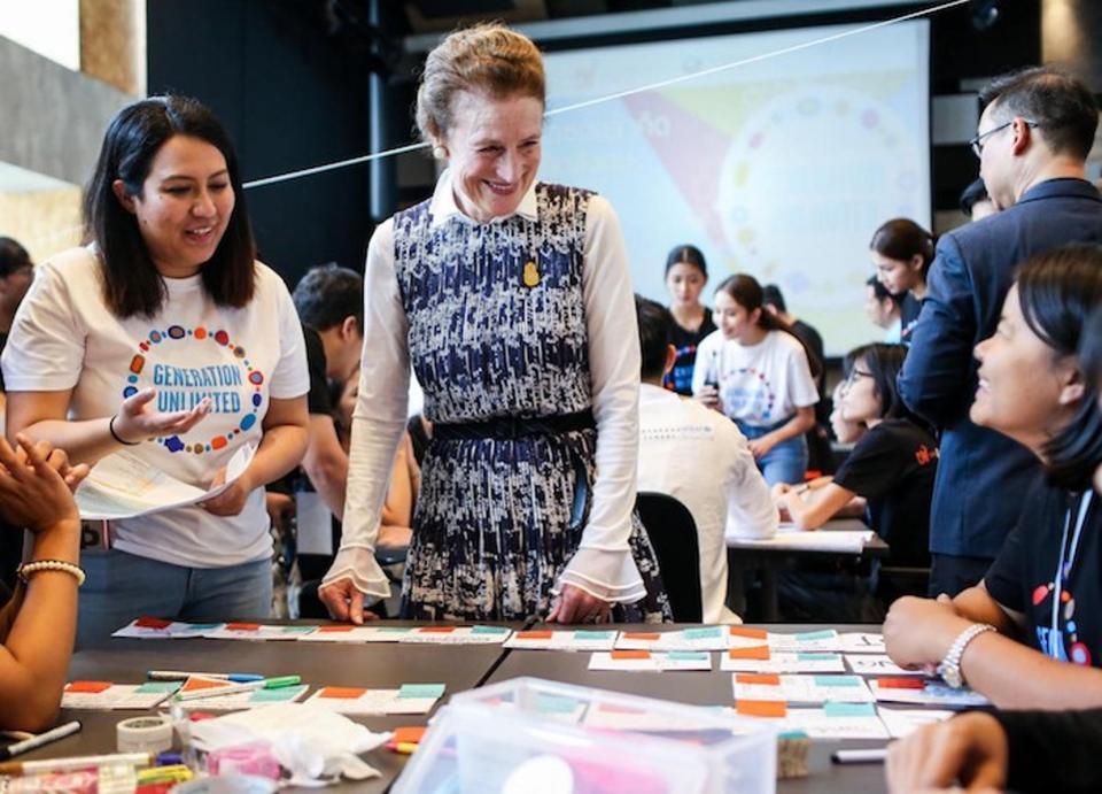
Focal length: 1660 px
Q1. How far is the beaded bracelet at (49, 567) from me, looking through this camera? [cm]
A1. Approximately 200.3 centimetres.

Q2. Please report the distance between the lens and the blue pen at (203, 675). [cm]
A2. 205.5 centimetres or so.

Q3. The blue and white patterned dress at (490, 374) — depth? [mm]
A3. 2376 millimetres.

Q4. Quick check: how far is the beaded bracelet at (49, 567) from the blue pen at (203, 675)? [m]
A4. 0.229 metres or so.

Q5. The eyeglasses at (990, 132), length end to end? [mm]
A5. Maybe 118 millimetres.

